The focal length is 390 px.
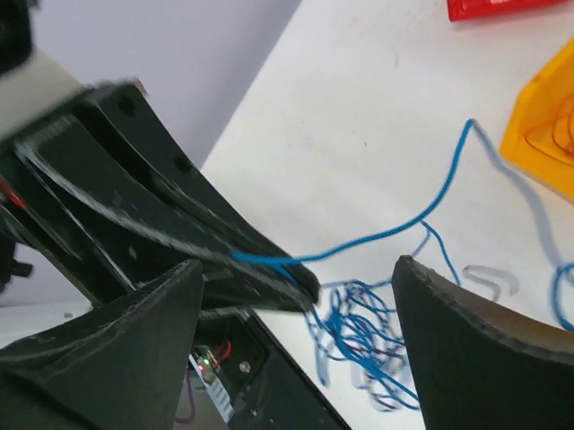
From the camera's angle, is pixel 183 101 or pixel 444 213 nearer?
pixel 444 213

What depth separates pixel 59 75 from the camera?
160 millimetres

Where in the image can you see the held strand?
(424,214)

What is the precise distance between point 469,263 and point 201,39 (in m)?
0.562

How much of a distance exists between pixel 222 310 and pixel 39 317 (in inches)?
13.44

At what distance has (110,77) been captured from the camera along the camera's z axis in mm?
614

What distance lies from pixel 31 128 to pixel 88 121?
0.019 meters

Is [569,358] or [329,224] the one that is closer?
[569,358]

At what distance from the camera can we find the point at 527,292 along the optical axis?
34.0 centimetres

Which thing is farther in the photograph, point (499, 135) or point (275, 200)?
point (275, 200)

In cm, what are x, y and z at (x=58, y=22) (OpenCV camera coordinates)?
(-31.8, -26.8, 54.3)

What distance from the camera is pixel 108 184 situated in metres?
0.145

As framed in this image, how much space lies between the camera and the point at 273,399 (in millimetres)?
478

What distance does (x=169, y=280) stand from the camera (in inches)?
4.63

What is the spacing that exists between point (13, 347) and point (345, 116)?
0.507 meters

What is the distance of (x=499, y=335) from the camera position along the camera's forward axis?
0.237ft

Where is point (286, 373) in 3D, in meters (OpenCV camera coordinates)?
(-0.001, 0.197, 0.478)

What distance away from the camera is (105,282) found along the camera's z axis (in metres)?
0.167
